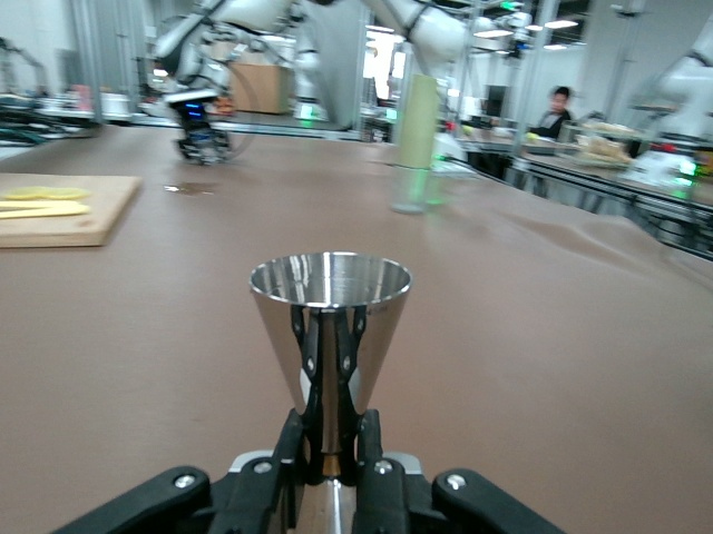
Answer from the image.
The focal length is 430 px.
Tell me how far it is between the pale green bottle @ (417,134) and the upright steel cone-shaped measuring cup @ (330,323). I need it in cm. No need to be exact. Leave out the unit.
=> 69
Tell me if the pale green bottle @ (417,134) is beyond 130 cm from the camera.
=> no
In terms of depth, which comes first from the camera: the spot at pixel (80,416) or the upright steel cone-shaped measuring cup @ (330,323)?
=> upright steel cone-shaped measuring cup @ (330,323)
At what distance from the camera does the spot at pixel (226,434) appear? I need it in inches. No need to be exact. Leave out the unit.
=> 10
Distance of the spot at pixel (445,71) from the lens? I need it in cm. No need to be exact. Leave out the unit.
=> 114
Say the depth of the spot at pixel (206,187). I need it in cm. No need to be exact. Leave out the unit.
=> 83
